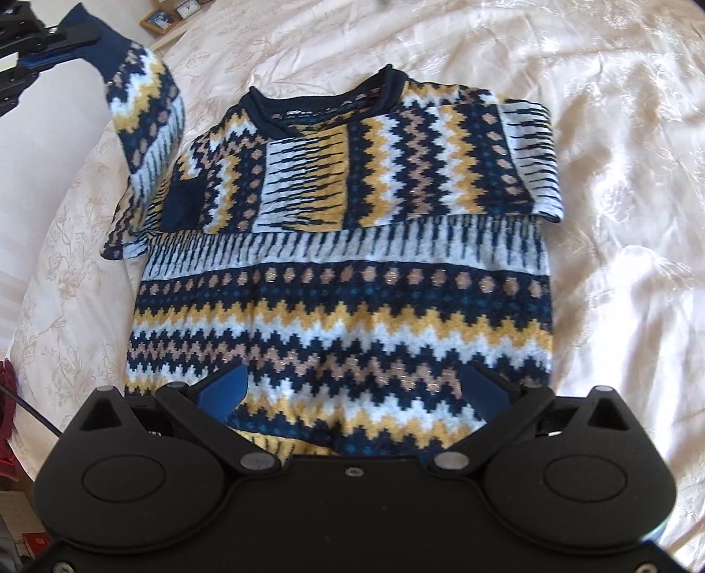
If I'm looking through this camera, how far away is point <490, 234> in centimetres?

22.2 cm

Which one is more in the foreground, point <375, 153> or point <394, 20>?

point <375, 153>

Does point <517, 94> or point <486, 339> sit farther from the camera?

point <517, 94>

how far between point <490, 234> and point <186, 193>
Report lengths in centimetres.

32.8 cm

